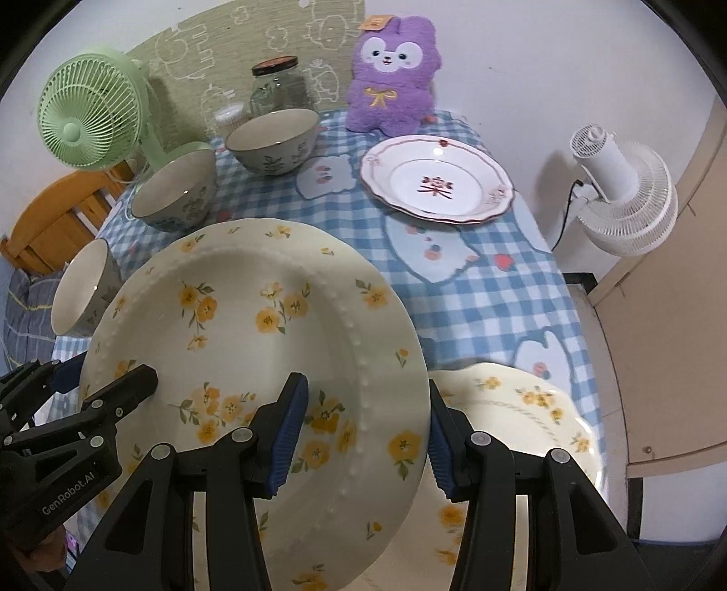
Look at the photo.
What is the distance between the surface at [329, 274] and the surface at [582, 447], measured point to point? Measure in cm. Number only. 19.8
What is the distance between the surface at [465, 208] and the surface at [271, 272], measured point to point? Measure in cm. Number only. 23.5
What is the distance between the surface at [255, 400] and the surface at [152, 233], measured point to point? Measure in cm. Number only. 34.9
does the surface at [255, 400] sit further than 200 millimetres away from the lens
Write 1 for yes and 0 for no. 0
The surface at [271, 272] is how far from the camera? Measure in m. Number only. 0.138
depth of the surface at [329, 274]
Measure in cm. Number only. 12.6
